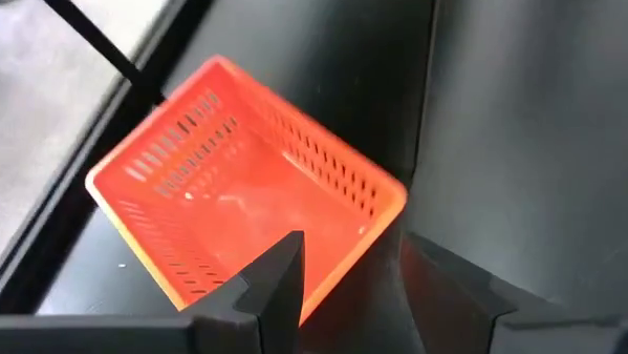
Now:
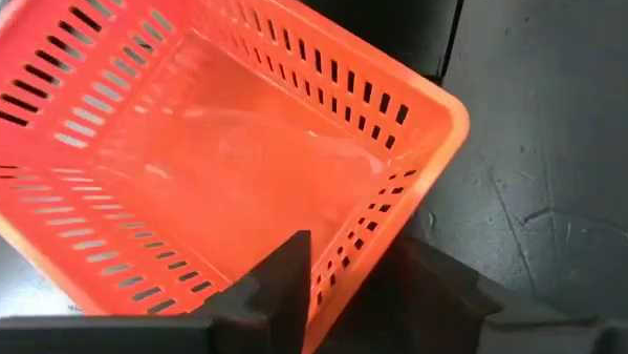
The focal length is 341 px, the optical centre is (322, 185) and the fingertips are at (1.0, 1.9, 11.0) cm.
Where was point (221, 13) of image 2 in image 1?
[266, 118]
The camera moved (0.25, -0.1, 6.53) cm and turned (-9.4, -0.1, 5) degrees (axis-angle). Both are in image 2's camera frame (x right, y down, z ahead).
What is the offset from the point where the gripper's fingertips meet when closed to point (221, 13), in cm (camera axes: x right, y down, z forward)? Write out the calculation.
Same point in image 1: (266, 118)
Lens distortion: small
Corrected for the turn = (266, 118) rotated by (9.4, 0.1, -5) degrees = (256, 63)
Shift in y = 63 - 13 = 50 px
Pixels from centre = 63 - 185 = -122 px
Depth = (focal length · move down - pixels from centre · move ahead) / shift = (341 · (-0.1) - (-122) · 6.53) / 50 = (-34.1 - (-796.66)) / 50 = 762.56 / 50 = 15.3 cm
Right of the camera = (x - centre x) · depth / focal length = (221 - 322) · 15.3 / 341 = -4.5 cm
Down from the camera = (y - centre y) · depth / focal length = (13 - 185) · 15.3 / 341 = -7.7 cm
Offset = (right, down, depth) - fingertips = (-4.5, -7.7, 15.3) - (1.0, 1.9, 11.0) = (-5.5, -9.6, 4.3) cm
Would closing now pinch that exact spot? no
